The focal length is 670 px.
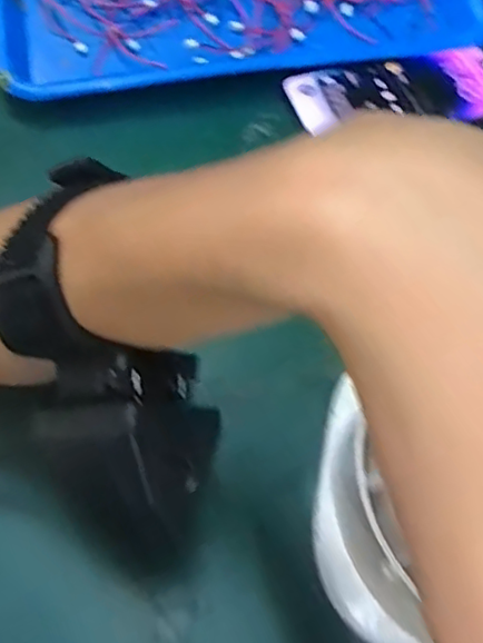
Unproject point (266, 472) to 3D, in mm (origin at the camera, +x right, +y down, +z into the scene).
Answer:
(10, 68, 327)

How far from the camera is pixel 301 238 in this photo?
11.9 centimetres

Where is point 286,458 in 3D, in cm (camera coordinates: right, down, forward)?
(2.0, 6.2, 32.7)

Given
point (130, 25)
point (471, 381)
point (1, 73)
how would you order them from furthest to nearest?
point (130, 25)
point (1, 73)
point (471, 381)

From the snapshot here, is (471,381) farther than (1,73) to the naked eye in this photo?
No

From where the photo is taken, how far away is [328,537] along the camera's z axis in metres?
0.316

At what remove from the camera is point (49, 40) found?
0.424 m

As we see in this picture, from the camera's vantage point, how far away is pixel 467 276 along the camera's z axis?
10.7 cm

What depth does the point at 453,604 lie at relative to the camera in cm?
11.1

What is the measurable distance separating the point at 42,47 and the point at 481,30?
0.295 m

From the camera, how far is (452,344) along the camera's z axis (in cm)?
10.8

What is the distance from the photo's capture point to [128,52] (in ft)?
1.444

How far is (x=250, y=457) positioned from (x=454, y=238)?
0.234m

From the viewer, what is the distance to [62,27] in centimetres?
43.1

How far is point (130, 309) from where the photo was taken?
0.569 ft

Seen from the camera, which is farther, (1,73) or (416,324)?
(1,73)

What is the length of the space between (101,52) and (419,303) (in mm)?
393

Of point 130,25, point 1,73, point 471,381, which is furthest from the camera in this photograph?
point 130,25

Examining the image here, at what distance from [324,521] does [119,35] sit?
32.9 centimetres

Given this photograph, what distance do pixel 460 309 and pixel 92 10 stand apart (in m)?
0.416

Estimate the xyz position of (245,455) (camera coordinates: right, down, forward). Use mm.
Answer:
(1, 62, 328)
